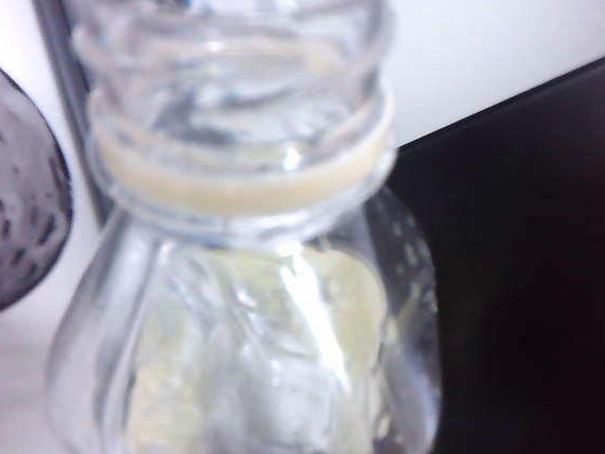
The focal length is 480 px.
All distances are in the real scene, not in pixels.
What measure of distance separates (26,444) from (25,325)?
0.165 ft

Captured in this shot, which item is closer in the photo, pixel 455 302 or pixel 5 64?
pixel 455 302

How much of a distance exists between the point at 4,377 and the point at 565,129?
0.257 metres

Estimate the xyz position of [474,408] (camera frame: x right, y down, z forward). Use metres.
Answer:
(0.077, 0.082, 0.217)

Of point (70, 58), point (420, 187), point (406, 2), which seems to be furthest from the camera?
point (406, 2)

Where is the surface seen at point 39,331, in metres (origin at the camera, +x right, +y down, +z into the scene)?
(-0.119, 0.048, 0.225)

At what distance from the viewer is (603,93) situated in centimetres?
19.9

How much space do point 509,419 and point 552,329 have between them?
44 millimetres

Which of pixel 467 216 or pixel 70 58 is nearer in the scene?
pixel 467 216

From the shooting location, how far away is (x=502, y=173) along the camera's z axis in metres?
0.216

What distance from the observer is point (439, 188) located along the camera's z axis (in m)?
0.229

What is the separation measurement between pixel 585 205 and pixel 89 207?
0.248m

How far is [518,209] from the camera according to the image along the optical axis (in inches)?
8.35

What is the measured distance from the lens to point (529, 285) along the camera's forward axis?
0.208 m

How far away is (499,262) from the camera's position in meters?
0.215

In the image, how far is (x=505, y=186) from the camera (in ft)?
0.706

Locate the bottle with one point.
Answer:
(248,297)

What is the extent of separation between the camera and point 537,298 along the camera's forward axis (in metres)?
0.207
